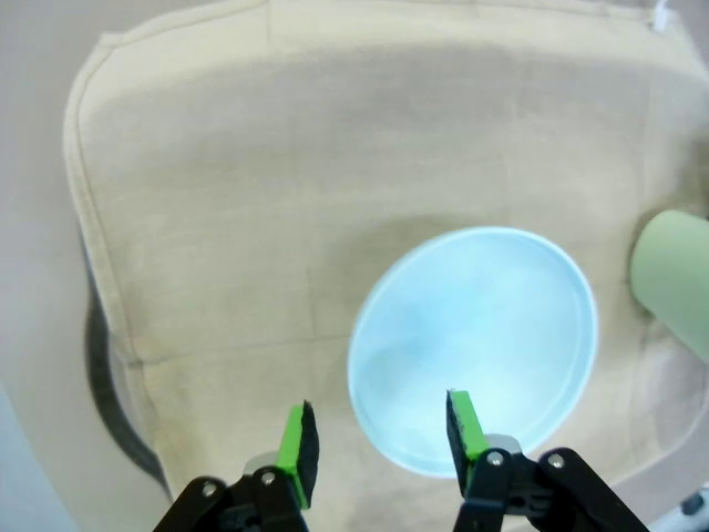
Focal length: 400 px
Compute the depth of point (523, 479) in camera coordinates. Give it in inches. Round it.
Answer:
Depth: 4 in.
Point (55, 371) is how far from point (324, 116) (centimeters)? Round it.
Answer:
~19 cm
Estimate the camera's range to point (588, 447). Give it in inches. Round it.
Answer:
Depth: 10 in.
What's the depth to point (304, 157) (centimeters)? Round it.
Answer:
Around 18 cm.
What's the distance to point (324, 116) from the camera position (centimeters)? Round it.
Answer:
Somewhere near 17 cm.
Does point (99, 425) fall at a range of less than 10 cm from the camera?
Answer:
no
